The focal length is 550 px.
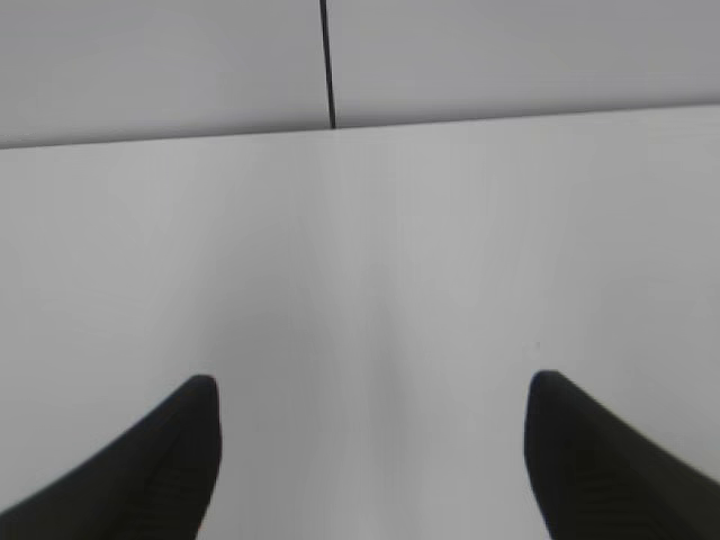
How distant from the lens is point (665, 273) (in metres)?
0.386

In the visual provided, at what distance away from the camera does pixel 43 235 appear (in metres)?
0.399

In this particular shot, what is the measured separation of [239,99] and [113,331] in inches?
7.29

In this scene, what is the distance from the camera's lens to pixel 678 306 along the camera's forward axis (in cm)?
37.6

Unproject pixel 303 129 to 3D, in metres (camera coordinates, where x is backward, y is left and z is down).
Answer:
(-0.445, 0.046, -0.098)

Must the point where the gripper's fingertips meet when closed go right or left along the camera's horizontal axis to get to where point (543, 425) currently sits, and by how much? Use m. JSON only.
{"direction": "right", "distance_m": 0.033}

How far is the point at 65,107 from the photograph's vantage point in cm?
40.8

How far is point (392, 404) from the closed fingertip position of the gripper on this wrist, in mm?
235

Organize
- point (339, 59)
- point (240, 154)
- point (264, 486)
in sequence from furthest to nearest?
point (240, 154) → point (339, 59) → point (264, 486)

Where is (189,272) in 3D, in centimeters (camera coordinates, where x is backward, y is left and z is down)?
(-38.6, 11.9, 1.5)

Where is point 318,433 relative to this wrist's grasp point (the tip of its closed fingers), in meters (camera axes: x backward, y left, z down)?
(-0.220, 0.028, 0.076)

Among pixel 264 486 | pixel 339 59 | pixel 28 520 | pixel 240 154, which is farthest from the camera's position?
pixel 240 154

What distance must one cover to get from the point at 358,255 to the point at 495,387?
0.415 ft

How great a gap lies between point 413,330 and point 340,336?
1.92 inches

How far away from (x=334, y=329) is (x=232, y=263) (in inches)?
3.43

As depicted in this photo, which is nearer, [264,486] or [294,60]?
[264,486]

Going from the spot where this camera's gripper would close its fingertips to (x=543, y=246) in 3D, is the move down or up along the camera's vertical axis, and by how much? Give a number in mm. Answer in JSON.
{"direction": "up", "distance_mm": 39}

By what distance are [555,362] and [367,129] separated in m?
0.221

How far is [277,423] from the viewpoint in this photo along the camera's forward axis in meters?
0.343

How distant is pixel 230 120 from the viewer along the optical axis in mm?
430

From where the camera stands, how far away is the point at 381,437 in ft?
1.111

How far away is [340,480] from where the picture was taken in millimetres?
328

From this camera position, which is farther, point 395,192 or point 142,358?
point 395,192

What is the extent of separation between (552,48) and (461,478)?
0.940 ft

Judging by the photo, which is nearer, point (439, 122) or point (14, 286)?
point (14, 286)

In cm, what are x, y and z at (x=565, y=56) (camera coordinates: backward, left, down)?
(-38.9, -14.3, -13.6)

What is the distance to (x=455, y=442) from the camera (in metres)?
0.337
